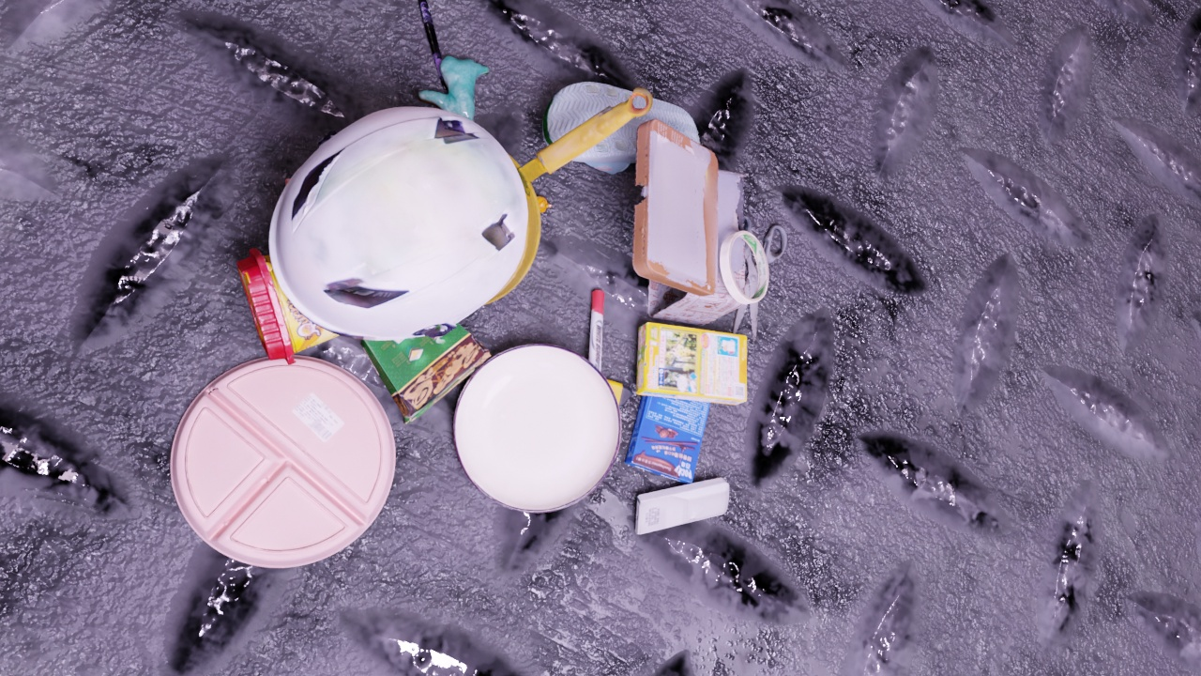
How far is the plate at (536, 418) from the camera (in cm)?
99.2
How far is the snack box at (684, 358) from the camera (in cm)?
106.9
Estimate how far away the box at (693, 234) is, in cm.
102.8
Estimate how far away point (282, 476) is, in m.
0.908
